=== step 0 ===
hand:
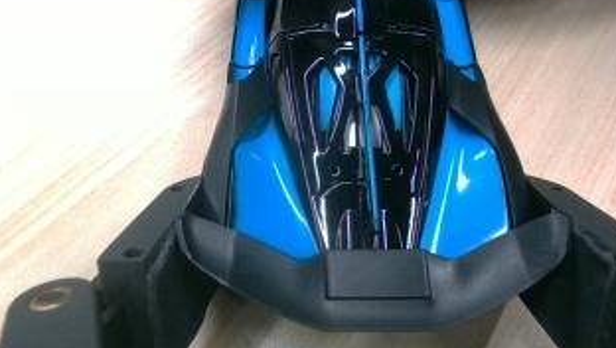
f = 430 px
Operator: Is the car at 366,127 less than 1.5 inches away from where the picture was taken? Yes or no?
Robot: no
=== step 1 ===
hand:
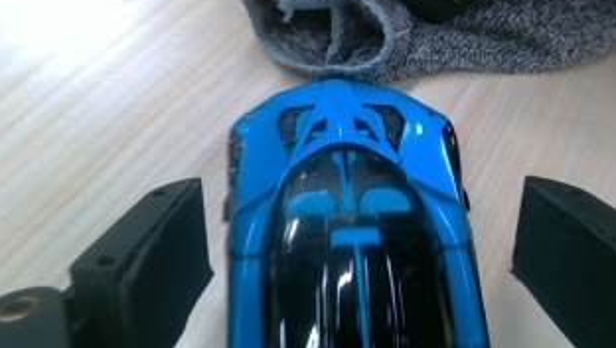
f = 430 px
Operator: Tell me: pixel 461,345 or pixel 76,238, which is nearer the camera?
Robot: pixel 461,345
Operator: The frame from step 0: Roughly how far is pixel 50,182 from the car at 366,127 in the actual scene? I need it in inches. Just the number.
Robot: 3.6
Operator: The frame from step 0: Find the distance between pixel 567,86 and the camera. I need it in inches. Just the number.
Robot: 5.3
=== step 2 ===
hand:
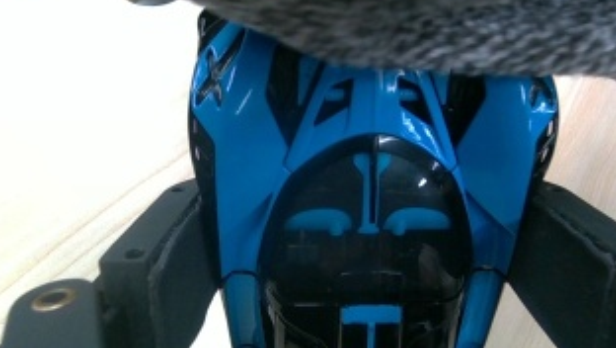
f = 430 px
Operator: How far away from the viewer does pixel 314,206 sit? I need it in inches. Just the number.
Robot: 3.0
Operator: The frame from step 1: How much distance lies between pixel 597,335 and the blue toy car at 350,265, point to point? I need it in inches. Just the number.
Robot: 1.7
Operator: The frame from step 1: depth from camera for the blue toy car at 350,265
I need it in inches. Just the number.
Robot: 3.2
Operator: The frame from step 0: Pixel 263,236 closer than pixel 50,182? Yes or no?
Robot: yes
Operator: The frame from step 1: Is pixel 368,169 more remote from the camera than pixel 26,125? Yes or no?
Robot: no
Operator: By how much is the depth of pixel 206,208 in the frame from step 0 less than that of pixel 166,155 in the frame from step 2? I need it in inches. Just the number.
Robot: 7.0
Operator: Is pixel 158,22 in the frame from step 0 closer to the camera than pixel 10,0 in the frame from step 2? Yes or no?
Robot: yes
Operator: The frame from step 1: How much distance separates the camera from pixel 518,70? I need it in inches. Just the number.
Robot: 6.6
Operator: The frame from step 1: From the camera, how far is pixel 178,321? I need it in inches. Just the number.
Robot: 3.1
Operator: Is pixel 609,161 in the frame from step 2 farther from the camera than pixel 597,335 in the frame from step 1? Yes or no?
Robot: yes
